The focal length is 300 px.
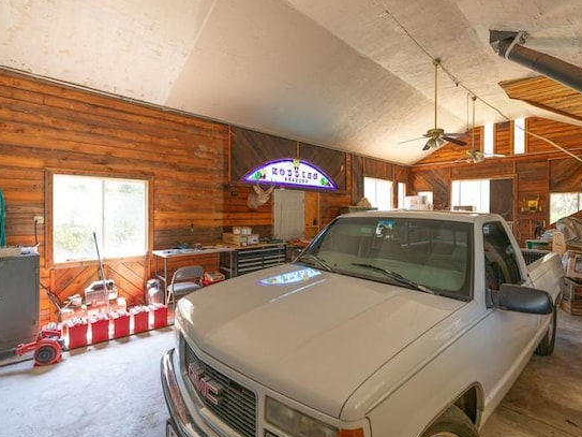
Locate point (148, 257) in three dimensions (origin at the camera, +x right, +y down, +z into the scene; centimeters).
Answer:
(-232, 63, 498)

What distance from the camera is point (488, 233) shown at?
1.99 m

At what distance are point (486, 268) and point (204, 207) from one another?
481cm

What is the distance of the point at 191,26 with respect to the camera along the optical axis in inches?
151

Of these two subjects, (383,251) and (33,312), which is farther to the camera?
(33,312)

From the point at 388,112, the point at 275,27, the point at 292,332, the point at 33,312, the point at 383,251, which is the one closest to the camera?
the point at 292,332

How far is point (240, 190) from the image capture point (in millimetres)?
6192

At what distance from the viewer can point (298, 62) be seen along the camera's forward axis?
4880mm

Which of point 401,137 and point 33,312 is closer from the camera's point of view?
point 33,312

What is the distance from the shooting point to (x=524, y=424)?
2.13 meters

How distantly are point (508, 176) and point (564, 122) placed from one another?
1895mm

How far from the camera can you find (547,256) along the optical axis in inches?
126

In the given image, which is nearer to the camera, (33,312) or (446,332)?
(446,332)

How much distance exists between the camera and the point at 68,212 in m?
4.38

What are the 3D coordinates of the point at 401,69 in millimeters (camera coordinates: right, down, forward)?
(2108, -2838, 5647)

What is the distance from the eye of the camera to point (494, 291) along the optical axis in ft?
5.39

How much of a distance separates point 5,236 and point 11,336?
4.23 feet

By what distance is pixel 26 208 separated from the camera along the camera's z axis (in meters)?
4.00

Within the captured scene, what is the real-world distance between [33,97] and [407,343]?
17.2ft

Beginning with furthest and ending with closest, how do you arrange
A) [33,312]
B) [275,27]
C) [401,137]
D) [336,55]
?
[401,137], [336,55], [275,27], [33,312]

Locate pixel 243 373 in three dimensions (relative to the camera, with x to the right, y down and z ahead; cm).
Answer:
(-18, 59, 116)

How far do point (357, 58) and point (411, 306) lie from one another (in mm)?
4958

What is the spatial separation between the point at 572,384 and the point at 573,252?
2.85 m
